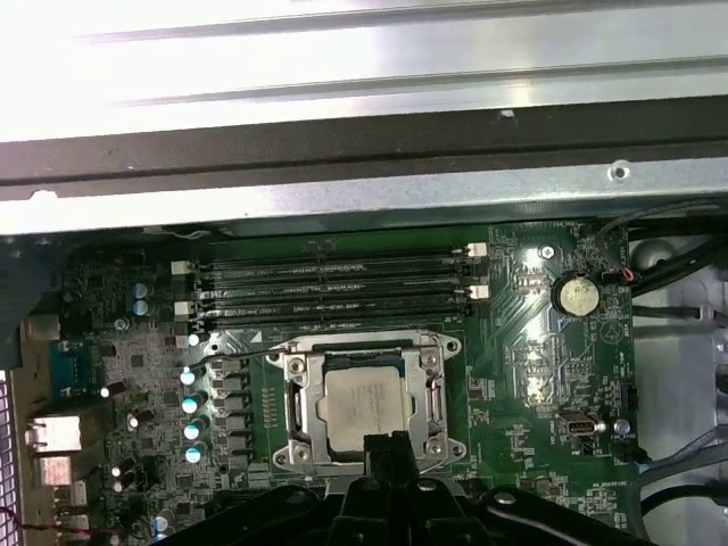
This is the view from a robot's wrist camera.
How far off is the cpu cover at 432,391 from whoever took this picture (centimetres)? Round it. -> 23 centimetres
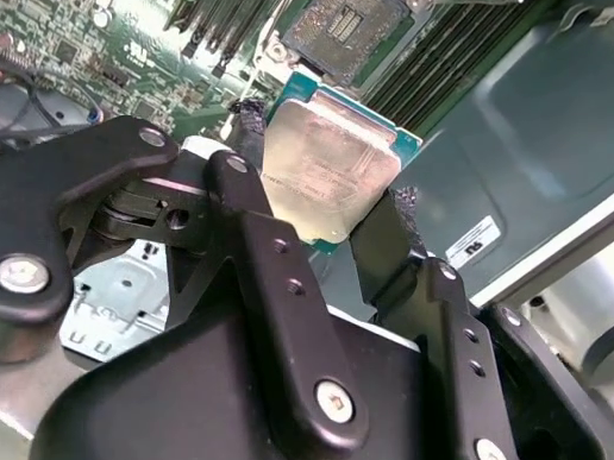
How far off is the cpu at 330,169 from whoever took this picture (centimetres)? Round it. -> 14 centimetres
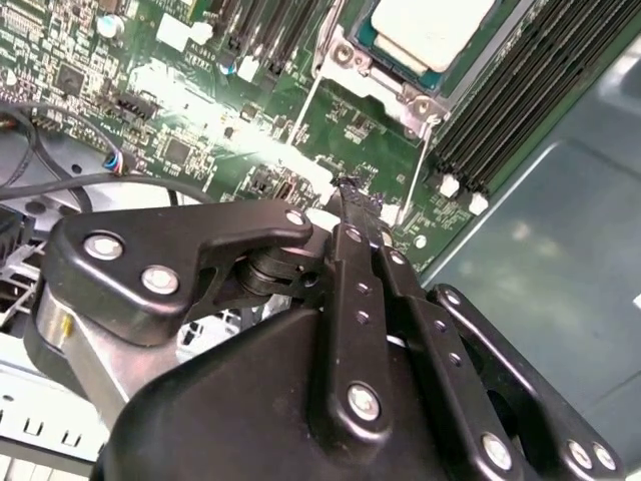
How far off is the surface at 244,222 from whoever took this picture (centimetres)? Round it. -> 10 centimetres
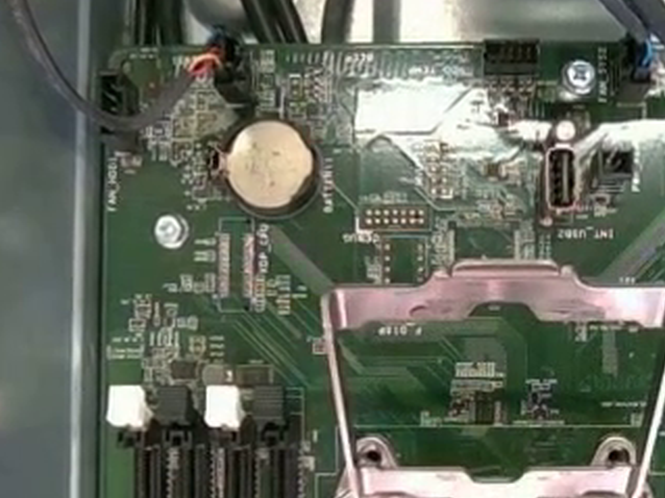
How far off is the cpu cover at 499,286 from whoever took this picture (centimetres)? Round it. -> 13 centimetres
